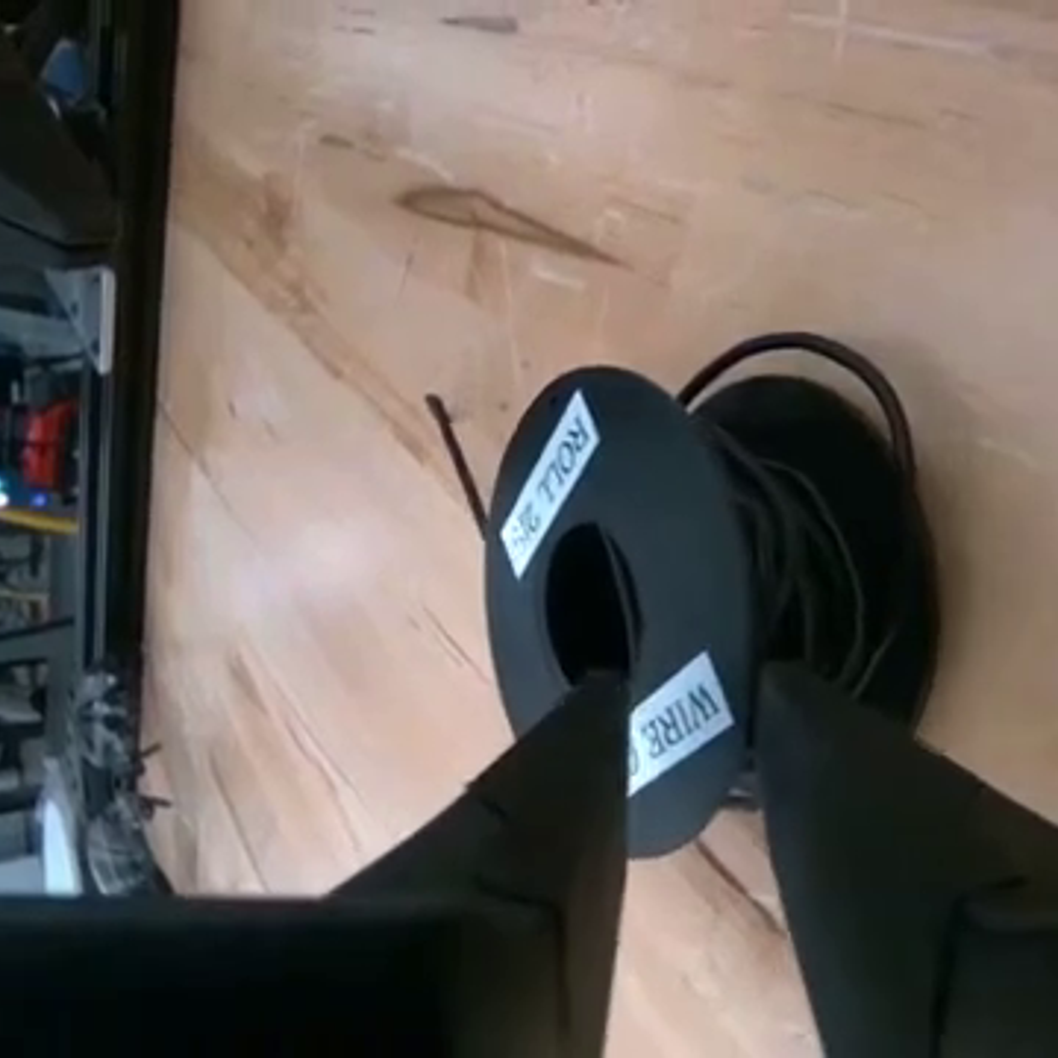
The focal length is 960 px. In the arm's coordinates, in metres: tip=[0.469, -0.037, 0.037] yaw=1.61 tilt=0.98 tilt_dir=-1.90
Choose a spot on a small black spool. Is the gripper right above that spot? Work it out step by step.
Small black spool: at (653, 545)
Spot straight below the gripper: (712, 702)
Error right in the picture ~ -0.009 m
Error up in the picture ~ 0.018 m
Picture right, in the arm's axes = (cos(yaw), sin(yaw)) = (cos(1.61), sin(1.61)) = (-0.039, 0.999)
Picture up, in the arm's axes = (-sin(yaw), cos(yaw)) = (-0.999, -0.039)
Move = error right * picture right + error up * picture up = -0.009 * (-0.039, 0.999) + 0.018 * (-0.999, -0.039) = (-0.018, -0.010) m
New position = tip + move = (0.469, -0.037) + (-0.018, -0.010) = (0.451, -0.047) m
Distance to move = sqrt((-0.018)**2 + (-0.010)**2) = 0.021 m
Lined up (within 0.02 m)? 0.021 >= 0.02, so no
